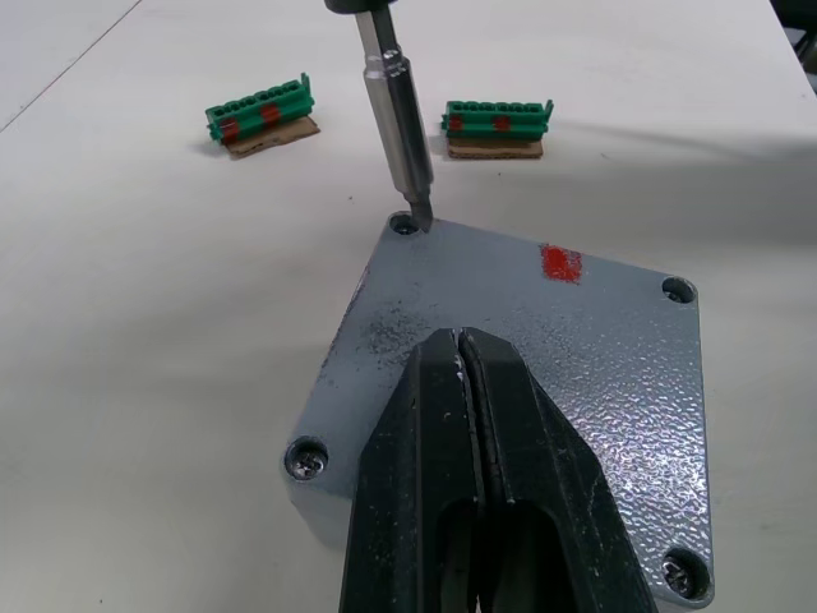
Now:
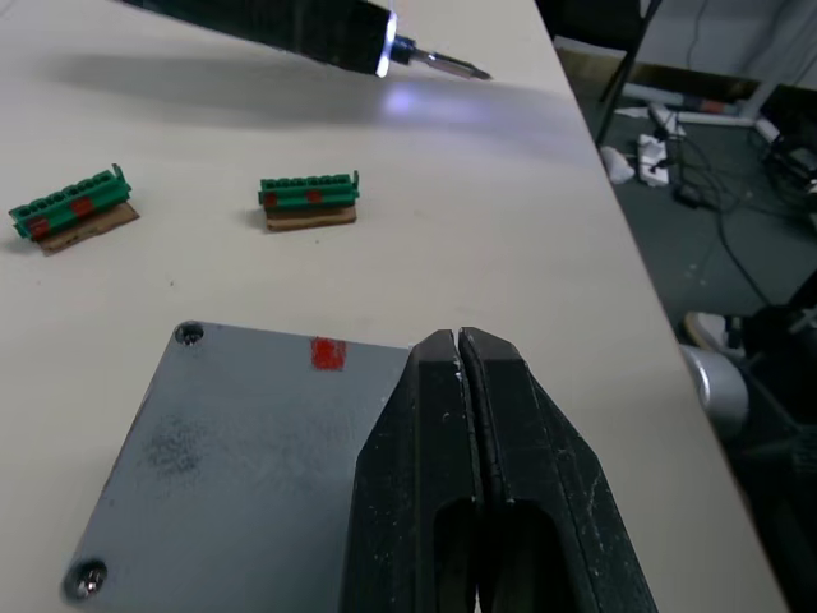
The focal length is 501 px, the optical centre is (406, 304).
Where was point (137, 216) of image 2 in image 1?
[318, 130]
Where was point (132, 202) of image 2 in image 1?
[313, 116]
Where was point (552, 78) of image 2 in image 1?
[763, 25]
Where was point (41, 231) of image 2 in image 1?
[231, 133]
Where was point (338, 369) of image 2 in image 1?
[574, 281]
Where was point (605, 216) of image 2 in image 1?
out of view
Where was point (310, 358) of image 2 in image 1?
[541, 265]
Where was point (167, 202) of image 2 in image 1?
[347, 120]
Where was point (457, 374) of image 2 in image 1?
on the gripper
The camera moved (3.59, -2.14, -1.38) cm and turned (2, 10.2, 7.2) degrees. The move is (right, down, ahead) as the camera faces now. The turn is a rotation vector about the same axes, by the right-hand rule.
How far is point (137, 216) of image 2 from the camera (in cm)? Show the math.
Same point in image 1: (318, 130)
Lens distortion: small
Corrected for the turn = (318, 130) rotated by (-2, -10.2, -7.2) degrees = (202, 159)
Parallax in x = 202 - 137 = 65 px
Pixels from centre = 202 - 406 = -204 px
Depth = (focal length * move right - pixels from centre * move ahead) / parallax = (501 * 3.59 - (-204) * (-1.38)) / 65 = (1798.59 - 281.52) / 65 = 1517.07 / 65 = 23.3 cm
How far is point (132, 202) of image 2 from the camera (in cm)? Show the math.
Same point in image 1: (313, 116)
Lens distortion: small
Corrected for the turn = (313, 116) rotated by (-2, -10.2, -7.2) degrees = (195, 145)
Parallax in x = 195 - 132 = 63 px
Pixels from centre = 195 - 406 = -211 px
Depth = (focal length * move right - pixels from centre * move ahead) / parallax = (501 * 3.59 - (-211) * (-1.38)) / 63 = (1798.59 - 291.18) / 63 = 1507.41 / 63 = 23.9 cm
